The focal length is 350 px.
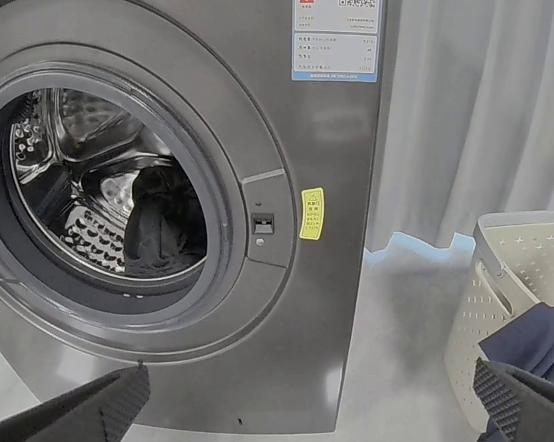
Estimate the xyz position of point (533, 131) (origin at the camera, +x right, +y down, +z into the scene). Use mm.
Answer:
(688, -235, 764)

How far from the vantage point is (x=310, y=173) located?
0.962ft

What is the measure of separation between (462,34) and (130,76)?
2.592 ft

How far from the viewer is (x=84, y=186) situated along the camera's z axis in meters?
0.663

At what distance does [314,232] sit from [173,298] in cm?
20.7

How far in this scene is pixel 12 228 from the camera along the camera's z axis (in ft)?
1.296

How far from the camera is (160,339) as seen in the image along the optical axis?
43.9 cm

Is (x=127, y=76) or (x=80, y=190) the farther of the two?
(x=80, y=190)

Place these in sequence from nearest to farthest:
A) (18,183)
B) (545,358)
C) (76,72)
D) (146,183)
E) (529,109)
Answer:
(76,72)
(545,358)
(18,183)
(146,183)
(529,109)

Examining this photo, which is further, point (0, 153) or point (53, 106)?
point (53, 106)

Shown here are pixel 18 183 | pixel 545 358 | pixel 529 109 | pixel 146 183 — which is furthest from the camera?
pixel 529 109

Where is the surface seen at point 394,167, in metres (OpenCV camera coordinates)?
(0.317, -0.144, 0.892)

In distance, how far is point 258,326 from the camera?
40.1cm

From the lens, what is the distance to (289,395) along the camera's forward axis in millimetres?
485

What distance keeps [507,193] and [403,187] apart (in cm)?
31.1

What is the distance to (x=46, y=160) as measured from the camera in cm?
61.9

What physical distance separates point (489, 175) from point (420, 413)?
0.681 metres

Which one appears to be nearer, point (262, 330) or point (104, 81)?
point (104, 81)

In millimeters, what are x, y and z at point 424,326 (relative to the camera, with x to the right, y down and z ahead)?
(352, 261, 777)

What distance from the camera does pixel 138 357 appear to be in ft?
1.510

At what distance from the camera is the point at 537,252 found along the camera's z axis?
0.572 meters

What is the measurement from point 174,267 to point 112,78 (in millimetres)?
309

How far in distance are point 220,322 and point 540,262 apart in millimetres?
625
